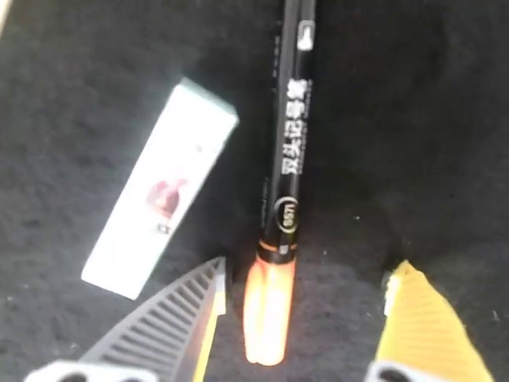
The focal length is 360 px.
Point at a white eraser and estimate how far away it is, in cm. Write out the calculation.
Pixel: (195, 125)
Edge pixels: (129, 176), (189, 207)
Apparent span = √((189 - 129)² + (207 - 176)²) = 68 px
Real span ≈ 2.1 cm
Distance from the camera = focal length · real span / apparent span = 360 · 2.1 / 68 = 11.1 cm
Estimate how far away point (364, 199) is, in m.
0.128
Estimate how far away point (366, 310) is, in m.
0.147
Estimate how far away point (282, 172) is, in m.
0.118
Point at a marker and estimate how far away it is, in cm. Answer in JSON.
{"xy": [269, 286], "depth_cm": 13.0}
